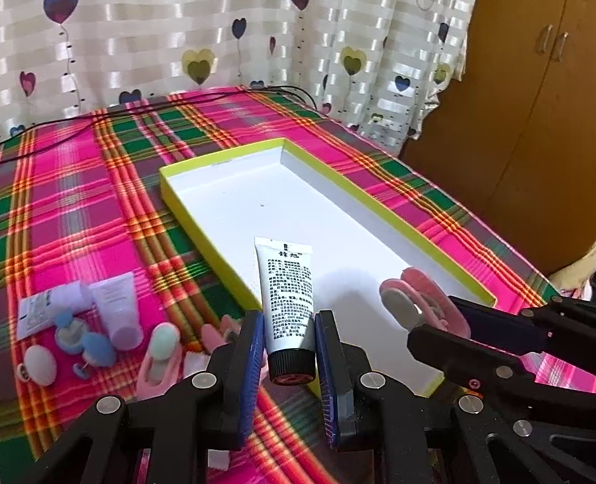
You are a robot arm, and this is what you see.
the point at column 75, row 349 vs the point at column 249, row 430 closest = The point at column 249, row 430.
the point at column 219, row 171 vs the point at column 389, row 110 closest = The point at column 219, row 171.
the point at column 131, row 285 vs the point at column 381, row 0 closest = The point at column 131, row 285.
the point at column 459, row 348 z distance from camera = 11.8 cm.
